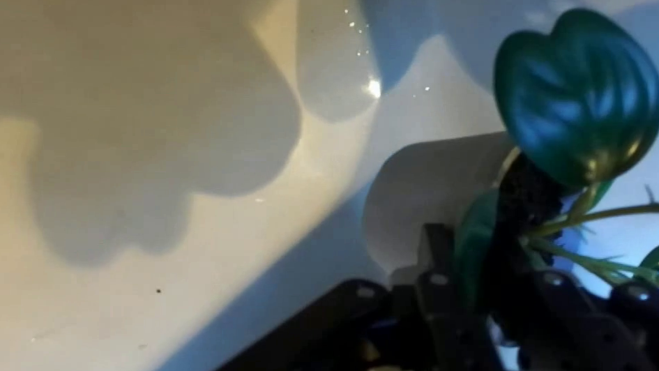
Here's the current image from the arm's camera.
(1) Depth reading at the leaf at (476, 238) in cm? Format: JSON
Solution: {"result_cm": 14.1}
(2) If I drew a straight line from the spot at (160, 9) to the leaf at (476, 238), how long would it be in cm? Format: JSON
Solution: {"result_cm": 15.2}
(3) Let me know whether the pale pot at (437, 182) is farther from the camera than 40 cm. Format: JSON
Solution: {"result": false}
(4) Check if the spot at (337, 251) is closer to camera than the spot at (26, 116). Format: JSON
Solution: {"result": false}
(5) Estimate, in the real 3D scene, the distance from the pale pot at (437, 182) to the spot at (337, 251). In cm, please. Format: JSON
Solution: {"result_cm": 14.9}
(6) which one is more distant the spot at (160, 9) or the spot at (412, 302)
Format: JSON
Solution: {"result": "spot at (160, 9)"}
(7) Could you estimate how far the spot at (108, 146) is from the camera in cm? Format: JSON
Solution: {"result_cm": 21.3}
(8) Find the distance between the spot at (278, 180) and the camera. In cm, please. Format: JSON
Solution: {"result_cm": 27.2}
